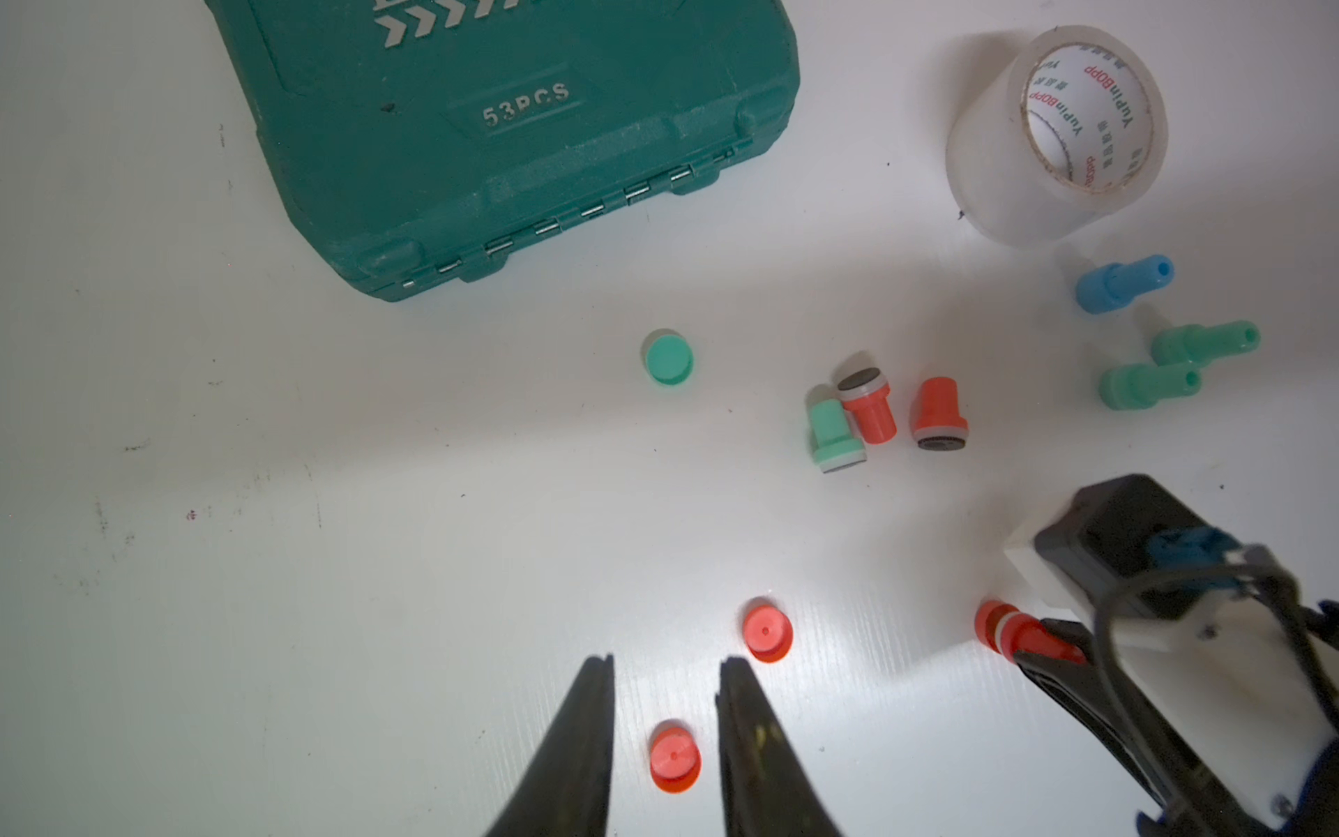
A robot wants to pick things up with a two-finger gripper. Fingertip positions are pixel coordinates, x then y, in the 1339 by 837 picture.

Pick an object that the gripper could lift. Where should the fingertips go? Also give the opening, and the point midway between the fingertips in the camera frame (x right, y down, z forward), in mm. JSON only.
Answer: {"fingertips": [[1124, 345], [1137, 431]], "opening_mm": 49, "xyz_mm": [278, -17, 279]}

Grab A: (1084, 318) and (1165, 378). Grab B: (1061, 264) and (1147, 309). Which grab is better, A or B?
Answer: B

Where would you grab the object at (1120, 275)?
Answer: [[1090, 252], [1117, 328]]

